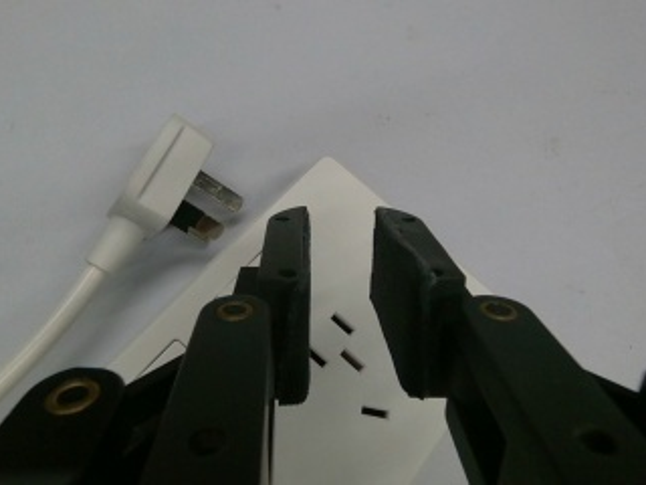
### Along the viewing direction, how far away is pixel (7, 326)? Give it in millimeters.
~142 millimeters

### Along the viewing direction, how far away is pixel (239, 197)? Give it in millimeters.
~160 millimeters

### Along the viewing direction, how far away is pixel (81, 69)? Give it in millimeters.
~176 millimeters

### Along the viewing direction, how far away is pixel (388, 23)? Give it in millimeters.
~210 millimeters

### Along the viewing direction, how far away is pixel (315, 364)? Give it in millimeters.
~129 millimeters

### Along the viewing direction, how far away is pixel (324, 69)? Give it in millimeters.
~196 millimeters

